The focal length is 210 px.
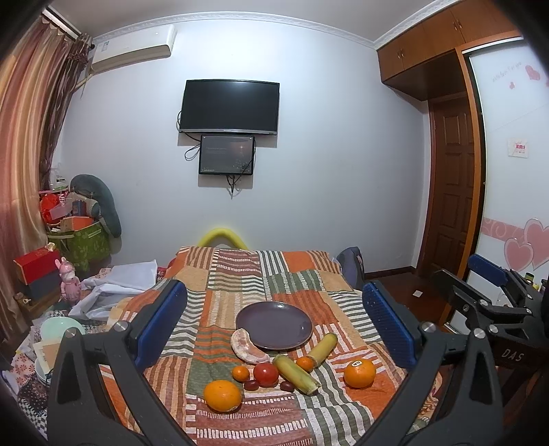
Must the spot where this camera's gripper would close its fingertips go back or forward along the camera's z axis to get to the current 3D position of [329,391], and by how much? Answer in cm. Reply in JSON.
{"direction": "forward", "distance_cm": 16.1}

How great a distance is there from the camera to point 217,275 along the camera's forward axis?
72.2 centimetres

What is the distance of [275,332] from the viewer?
47.5 centimetres

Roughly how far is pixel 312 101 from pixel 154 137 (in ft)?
4.266

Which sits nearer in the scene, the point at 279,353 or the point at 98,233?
the point at 279,353

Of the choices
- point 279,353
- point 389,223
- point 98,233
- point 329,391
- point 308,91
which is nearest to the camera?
point 329,391

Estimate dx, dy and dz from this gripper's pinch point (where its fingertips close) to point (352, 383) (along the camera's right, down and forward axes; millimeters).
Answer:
(150, 279, 169)

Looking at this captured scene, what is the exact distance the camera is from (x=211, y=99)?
131.2cm

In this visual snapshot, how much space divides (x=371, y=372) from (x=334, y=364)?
0.092 metres

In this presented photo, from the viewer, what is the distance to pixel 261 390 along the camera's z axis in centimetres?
29.4

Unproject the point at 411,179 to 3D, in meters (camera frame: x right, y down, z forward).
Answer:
(1.450, -0.445, 1.877)

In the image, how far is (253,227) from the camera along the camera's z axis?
1.648 m

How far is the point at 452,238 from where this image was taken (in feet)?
5.060

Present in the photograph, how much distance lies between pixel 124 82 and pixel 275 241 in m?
1.959

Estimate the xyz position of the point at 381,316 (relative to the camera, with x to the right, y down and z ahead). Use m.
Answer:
(0.053, 0.048, 0.088)

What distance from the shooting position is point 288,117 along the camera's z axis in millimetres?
1527

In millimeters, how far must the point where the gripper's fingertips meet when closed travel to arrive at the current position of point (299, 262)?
743

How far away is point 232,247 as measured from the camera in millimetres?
1633

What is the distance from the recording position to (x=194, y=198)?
151.1cm

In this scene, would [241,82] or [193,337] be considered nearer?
[193,337]

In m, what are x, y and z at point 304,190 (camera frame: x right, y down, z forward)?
(0.229, -0.244, 1.668)

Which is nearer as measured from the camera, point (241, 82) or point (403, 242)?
point (241, 82)

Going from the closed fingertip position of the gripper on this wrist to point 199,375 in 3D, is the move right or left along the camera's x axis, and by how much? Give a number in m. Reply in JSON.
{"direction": "left", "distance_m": 0.145}

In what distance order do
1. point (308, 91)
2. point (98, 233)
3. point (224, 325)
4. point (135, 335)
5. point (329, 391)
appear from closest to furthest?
point (135, 335) → point (329, 391) → point (224, 325) → point (98, 233) → point (308, 91)

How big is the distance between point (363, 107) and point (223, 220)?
1602mm

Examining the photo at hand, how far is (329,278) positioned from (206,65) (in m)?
1.753

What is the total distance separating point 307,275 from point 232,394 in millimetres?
564
